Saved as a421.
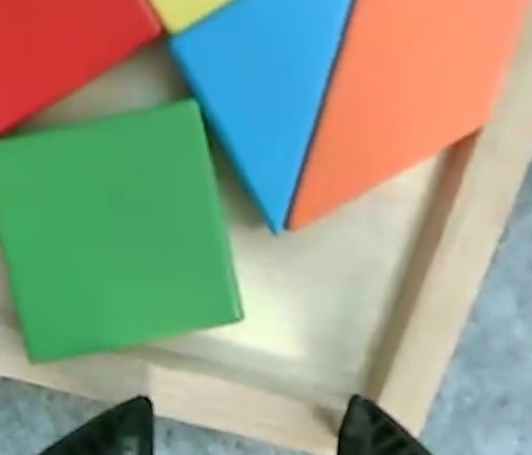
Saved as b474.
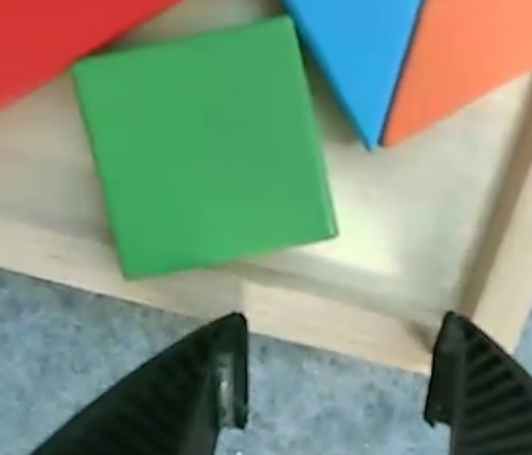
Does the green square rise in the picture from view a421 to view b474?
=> Yes.
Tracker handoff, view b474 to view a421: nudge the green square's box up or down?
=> Down.
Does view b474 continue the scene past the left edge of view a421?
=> Yes.
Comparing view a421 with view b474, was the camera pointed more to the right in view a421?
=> Yes.
